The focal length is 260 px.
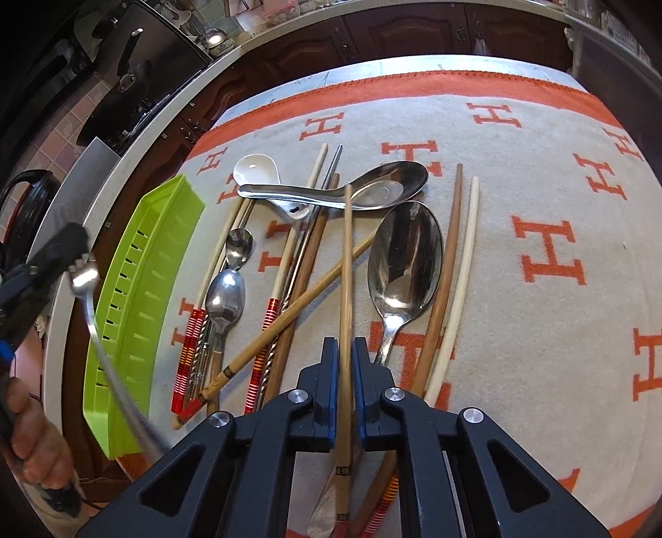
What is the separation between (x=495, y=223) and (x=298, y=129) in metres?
0.228

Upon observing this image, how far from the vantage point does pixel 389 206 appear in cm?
15.7

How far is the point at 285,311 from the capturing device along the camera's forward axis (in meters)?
0.147

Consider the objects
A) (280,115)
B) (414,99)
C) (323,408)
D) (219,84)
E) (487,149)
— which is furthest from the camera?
(219,84)

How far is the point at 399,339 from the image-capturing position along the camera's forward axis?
129mm

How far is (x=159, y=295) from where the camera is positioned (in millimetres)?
200

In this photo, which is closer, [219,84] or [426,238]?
[426,238]

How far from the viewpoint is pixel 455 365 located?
0.375ft

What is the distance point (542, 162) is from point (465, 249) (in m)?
0.113

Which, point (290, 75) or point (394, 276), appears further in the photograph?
point (290, 75)

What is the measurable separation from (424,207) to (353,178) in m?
0.080

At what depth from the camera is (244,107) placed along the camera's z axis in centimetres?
37.0

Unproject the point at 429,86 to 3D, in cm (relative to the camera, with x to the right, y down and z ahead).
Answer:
(9.9, -22.4, 21.1)

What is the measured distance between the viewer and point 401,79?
23.3 cm

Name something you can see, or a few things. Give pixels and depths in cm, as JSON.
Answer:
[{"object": "steel spoon", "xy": [372, 192], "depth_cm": 16.8}]

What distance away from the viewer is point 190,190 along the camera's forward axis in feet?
0.743

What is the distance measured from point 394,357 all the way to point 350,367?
29mm

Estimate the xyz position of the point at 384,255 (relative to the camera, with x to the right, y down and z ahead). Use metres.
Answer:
(0.022, -0.015, 0.131)
